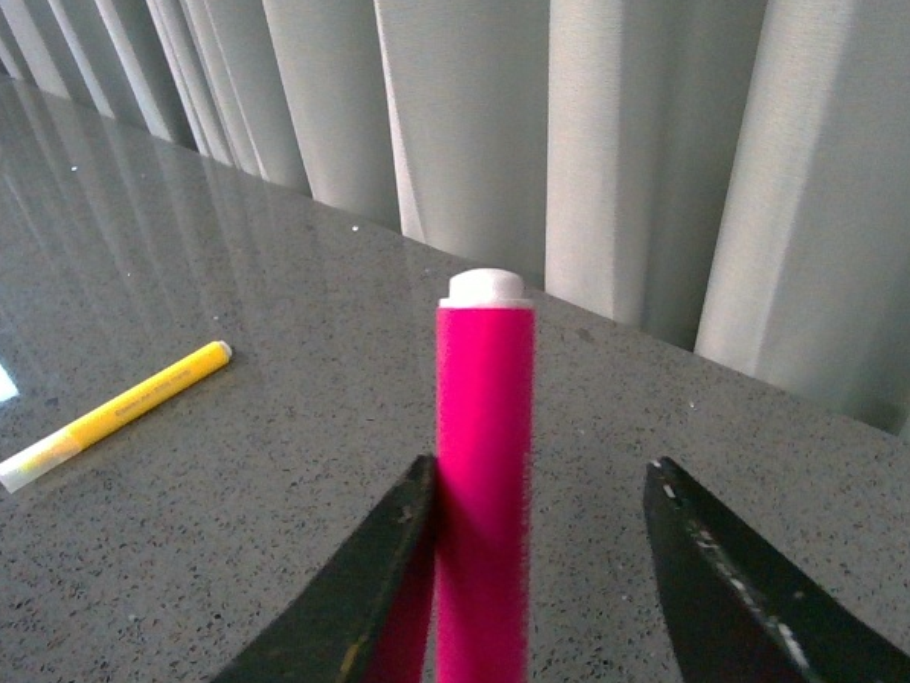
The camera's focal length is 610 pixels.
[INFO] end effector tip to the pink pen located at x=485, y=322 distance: 1.1 inches.
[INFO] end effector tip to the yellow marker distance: 12.7 inches.
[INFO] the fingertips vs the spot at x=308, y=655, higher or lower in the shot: Higher.
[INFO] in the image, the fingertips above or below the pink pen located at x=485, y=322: Below.
